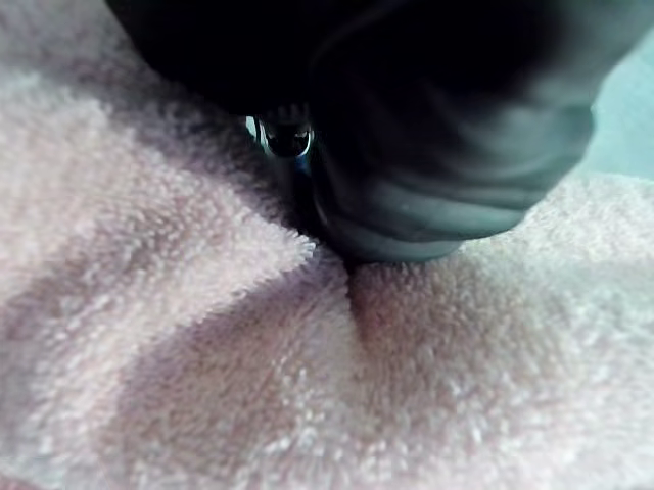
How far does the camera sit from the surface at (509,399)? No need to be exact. Roughly 7 centimeters
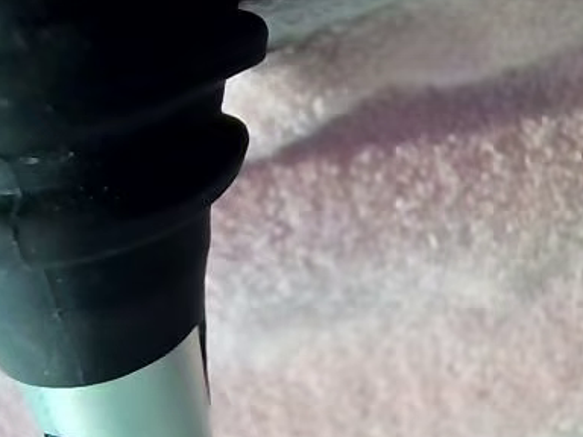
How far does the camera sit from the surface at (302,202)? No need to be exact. Roughly 11 centimeters
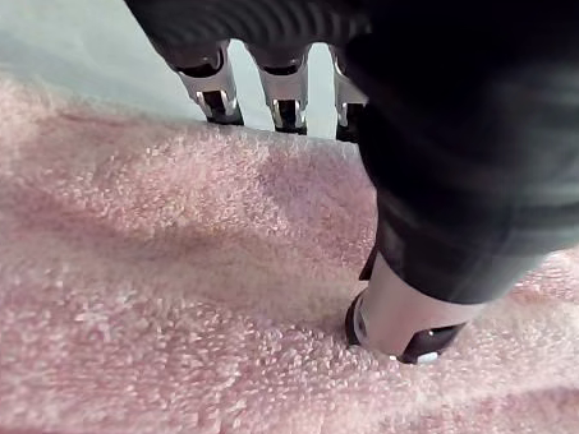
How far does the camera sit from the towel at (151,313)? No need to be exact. Roughly 10 centimeters
